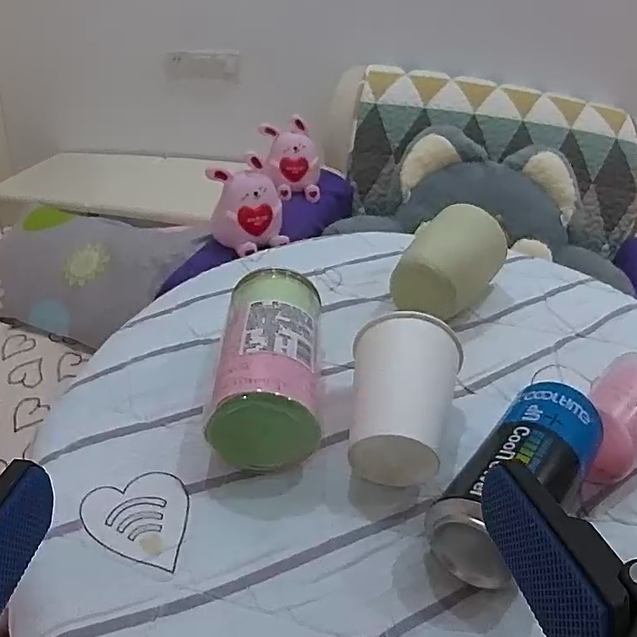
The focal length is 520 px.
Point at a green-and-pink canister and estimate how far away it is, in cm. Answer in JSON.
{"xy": [263, 423], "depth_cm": 27.8}
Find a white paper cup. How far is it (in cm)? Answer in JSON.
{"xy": [409, 354], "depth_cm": 29.6}
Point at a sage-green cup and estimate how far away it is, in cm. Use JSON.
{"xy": [446, 271], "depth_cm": 38.8}
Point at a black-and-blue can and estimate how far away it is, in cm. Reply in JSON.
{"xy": [550, 431], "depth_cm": 23.8}
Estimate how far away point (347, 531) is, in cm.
26.4
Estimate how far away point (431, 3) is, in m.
1.039
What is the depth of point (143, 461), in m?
0.305
